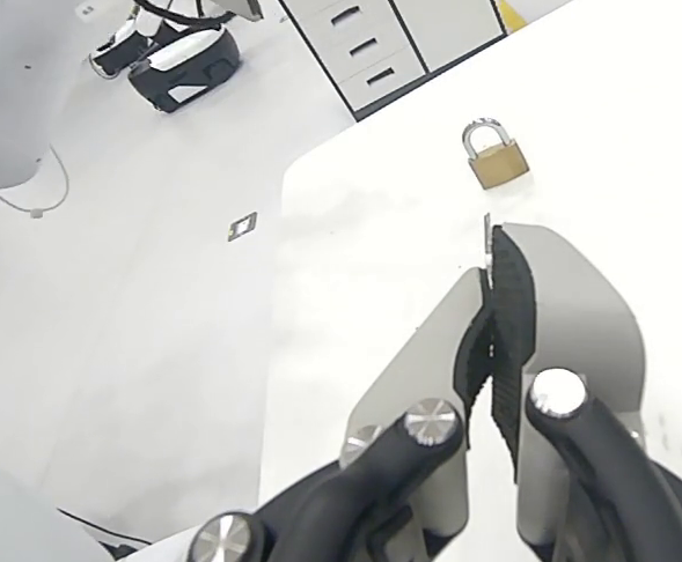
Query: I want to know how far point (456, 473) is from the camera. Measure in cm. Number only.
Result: 9
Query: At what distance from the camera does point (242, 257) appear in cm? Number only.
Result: 218
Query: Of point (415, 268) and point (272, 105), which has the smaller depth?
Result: point (415, 268)
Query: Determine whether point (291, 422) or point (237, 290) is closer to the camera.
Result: point (291, 422)
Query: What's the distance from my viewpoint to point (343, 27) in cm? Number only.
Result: 189
